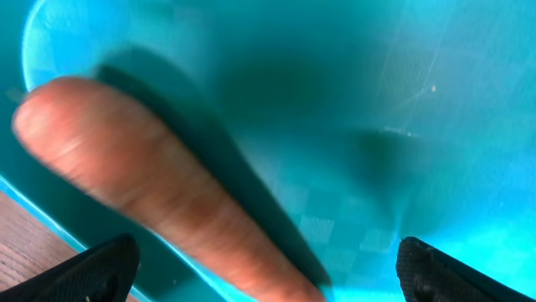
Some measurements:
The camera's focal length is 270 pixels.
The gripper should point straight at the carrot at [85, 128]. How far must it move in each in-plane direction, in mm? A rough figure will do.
Left by 47 mm and up by 47 mm
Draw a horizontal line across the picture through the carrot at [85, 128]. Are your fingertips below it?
Yes
